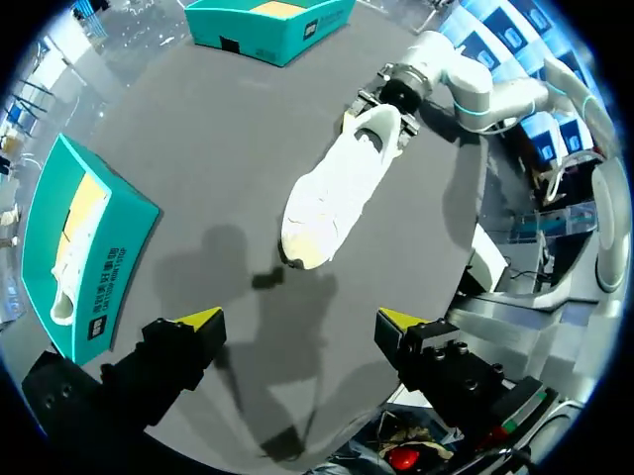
width of the shoe (millimetres):
91
